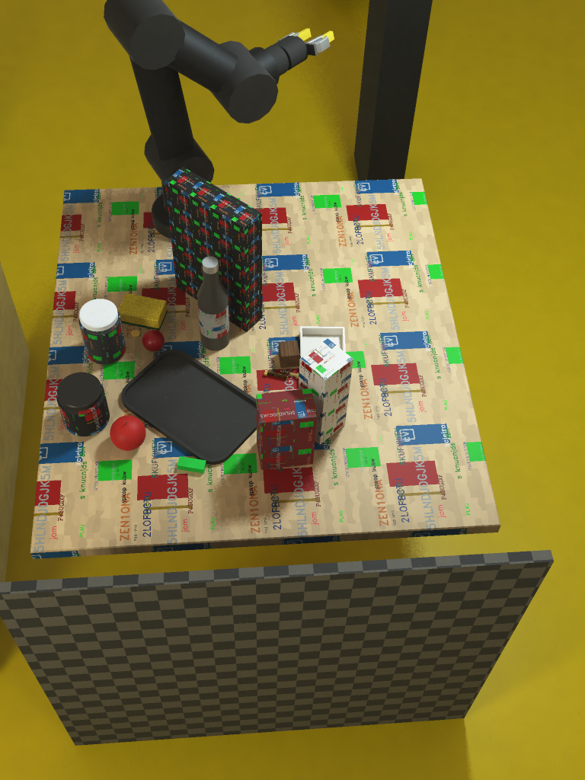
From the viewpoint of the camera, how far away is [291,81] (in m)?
3.459

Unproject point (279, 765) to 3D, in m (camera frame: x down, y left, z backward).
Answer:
(0.818, 0.029, -2.055)

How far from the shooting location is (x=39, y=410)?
2.582 meters

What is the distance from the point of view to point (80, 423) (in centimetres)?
176.3

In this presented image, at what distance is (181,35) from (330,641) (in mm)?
1125

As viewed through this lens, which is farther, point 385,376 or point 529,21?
point 529,21

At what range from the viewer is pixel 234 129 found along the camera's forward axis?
3293mm

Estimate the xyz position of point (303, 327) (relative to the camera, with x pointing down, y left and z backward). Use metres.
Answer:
(-0.130, -0.023, -1.948)

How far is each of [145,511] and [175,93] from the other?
806 millimetres

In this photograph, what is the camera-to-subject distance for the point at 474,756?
207.6cm

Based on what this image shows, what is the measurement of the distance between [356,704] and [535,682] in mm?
465

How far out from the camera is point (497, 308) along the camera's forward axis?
284.1 cm

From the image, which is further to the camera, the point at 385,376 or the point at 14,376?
the point at 14,376

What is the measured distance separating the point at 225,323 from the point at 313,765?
98.4 centimetres

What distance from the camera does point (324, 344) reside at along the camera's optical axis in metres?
1.684

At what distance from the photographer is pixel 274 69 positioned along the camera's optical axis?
1851 mm

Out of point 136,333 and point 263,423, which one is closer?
point 263,423

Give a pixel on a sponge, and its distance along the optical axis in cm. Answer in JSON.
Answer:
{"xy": [142, 311], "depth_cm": 195.1}
